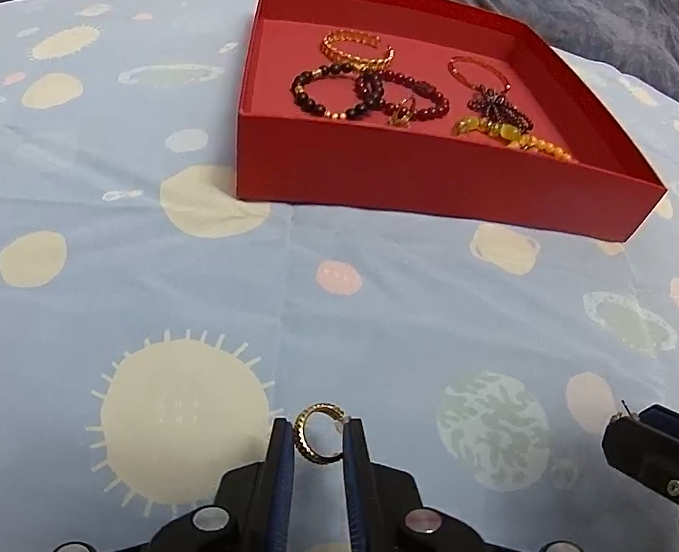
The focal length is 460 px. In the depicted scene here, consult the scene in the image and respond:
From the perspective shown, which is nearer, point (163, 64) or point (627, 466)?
point (627, 466)

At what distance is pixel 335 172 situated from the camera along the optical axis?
20.3 centimetres

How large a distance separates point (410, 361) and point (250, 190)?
0.344 feet

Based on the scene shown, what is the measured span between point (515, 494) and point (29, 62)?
42.1cm

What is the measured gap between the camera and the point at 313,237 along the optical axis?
0.678 ft

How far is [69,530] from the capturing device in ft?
0.37

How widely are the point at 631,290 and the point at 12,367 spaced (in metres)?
0.31

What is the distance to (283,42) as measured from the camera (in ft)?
1.07

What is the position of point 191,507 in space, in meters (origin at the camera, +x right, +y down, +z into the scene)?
(-0.047, 0.073, 0.128)

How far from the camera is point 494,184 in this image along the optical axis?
214 mm

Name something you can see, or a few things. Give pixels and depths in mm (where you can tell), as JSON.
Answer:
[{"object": "gold hoop earring", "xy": [315, 441]}, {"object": "blue planet-print sheet", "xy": [56, 246], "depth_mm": 178}, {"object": "red tray", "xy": [429, 182], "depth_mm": 211}]

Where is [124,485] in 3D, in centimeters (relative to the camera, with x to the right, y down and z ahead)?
(-7.0, 6.8, 12.7)

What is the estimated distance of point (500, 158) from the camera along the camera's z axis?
20.0 centimetres

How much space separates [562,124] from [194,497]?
0.35 meters

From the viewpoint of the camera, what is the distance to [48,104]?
242 millimetres

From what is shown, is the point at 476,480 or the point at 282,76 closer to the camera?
the point at 476,480

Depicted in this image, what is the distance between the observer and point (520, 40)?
372 millimetres

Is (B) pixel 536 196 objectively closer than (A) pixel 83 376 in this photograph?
No
